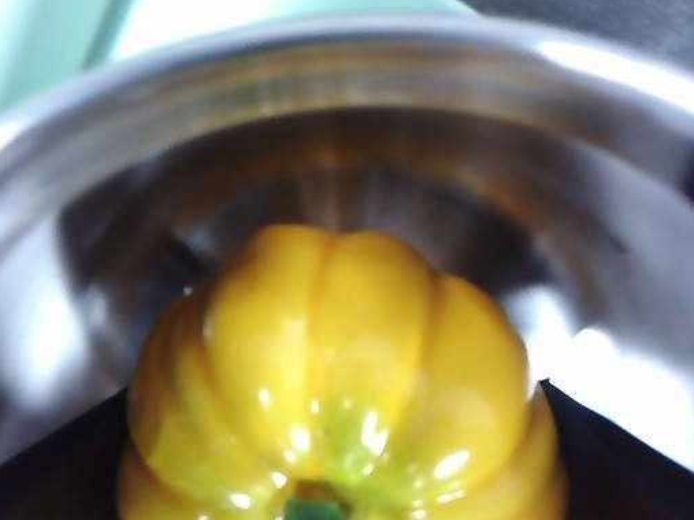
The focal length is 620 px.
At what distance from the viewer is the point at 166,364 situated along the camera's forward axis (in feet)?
0.317

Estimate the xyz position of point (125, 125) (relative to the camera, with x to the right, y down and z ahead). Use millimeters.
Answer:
(-40, -24, 110)

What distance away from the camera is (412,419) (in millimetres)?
90

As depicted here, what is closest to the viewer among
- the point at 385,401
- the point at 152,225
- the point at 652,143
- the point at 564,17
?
the point at 385,401

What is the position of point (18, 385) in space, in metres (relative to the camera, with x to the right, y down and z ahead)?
(-0.073, 0.028, 0.137)

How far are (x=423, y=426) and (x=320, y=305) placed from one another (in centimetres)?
2.3

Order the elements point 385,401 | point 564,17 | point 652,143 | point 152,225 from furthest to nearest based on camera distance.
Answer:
point 564,17
point 152,225
point 652,143
point 385,401

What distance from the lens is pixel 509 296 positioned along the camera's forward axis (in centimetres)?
16.4

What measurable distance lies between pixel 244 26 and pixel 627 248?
96 mm

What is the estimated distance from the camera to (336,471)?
90mm

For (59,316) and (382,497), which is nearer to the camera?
(382,497)

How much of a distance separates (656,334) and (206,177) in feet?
0.369

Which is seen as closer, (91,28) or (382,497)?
(382,497)

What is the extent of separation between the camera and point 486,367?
0.309ft

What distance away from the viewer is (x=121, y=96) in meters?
0.104

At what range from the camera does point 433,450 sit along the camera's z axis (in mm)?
89

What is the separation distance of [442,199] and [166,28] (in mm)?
77

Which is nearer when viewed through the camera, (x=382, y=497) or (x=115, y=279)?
(x=382, y=497)

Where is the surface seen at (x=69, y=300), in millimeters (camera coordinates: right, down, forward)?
(-62, 9, 138)

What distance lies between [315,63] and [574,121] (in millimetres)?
52

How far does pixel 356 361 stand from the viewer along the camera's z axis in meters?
0.090

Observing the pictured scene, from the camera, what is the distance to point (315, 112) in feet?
0.436

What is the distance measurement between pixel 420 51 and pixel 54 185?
0.233 feet
